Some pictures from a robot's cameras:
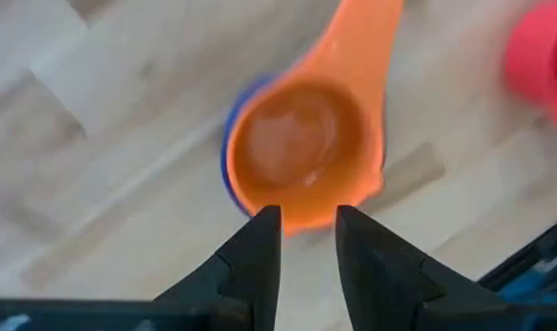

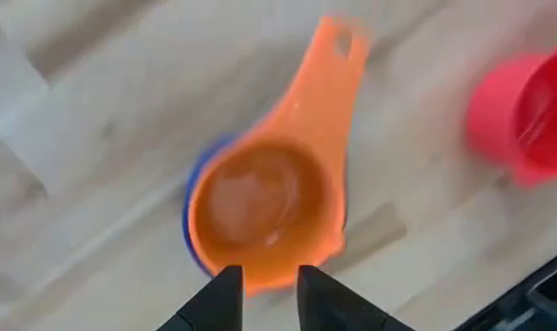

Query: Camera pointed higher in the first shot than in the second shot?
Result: No.
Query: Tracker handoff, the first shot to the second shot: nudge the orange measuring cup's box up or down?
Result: Down.
